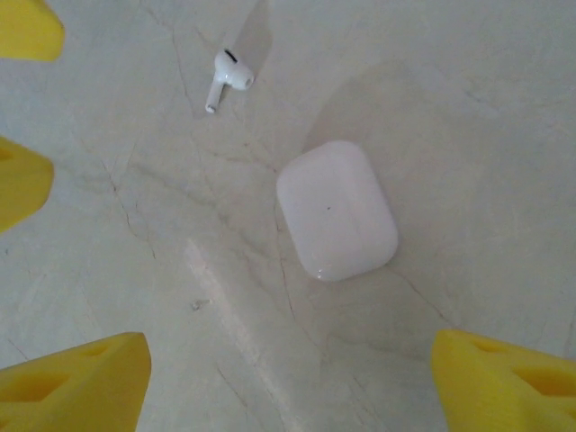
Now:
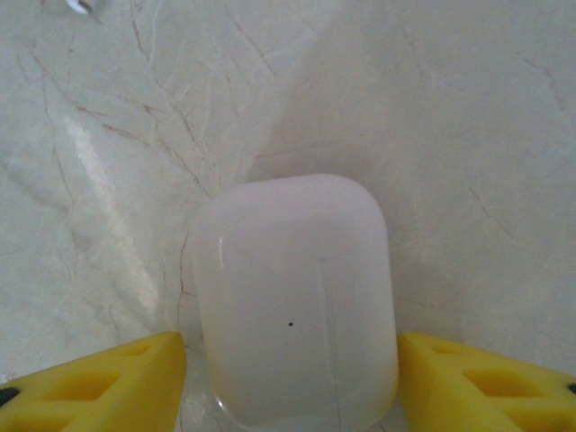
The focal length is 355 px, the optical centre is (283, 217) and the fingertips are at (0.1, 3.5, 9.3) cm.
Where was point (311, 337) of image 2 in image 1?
[340, 212]
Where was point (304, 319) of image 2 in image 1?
[335, 205]
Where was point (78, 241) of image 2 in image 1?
[222, 218]
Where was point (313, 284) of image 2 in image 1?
[334, 186]
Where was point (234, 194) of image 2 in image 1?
[290, 163]
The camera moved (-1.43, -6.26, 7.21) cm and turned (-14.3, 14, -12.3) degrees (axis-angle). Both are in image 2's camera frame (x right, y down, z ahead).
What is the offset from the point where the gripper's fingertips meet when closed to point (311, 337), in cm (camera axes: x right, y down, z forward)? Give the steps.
Same point in image 1: (340, 212)
Lens distortion: small
With the camera's turn undone = (340, 212) rotated by (14.3, -14, 12.3) degrees = (263, 125)
Disparity in y = 125 − 337 = -212 px
Pixels from centre = 125 − 217 = -92 px
Depth = (focal length × move down − pixels from centre × move ahead) ÷ disparity = (355 × (-6.26) − (-92) × 7.21) ÷ (-212) = (-2222.3 − (-663.32)) ÷ (-212) = -1558.98 ÷ (-212) = 7.4 cm
Right of the camera = (x − centre x) × depth ÷ focal length = (311 − 283) × 7.4 ÷ 355 = 0.6 cm
Down from the camera = (y − centre y) × depth ÷ focal length = (337 − 217) × 7.4 ÷ 355 = 2.5 cm
Offset = (right, down, depth) − fingertips = (0.6, 2.5, 7.4) − (0.1, 3.5, 9.3) = (0.5, -1.0, -1.9) cm
Between the fingers? maybe
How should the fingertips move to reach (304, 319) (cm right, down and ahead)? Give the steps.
Same point in image 1: (335, 205)
Lens distortion: small
With the camera's turn undone = (335, 205) rotated by (14.3, -14, 12.3) degrees = (260, 117)
Disparity in y = 117 − 319 = -202 px
Pixels from centre = 117 − 217 = -100 px
Depth = (focal length × move down − pixels from centre × move ahead) ÷ disparity = (355 × (-6.26) − (-100) × 7.21) ÷ (-202) = (-2222.3 − (-721)) ÷ (-202) = -1501.3 ÷ (-202) = 7.4 cm
Right of the camera = (x − centre x) × depth ÷ focal length = (304 − 283) × 7.4 ÷ 355 = 0.4 cm
Down from the camera = (y − centre y) × depth ÷ focal length = (319 − 217) × 7.4 ÷ 355 = 2.1 cm
Offset = (right, down, depth) − fingertips = (0.4, 2.1, 7.4) − (0.1, 3.5, 9.3) = (0.3, -1.4, -1.9) cm
Between the fingers? no
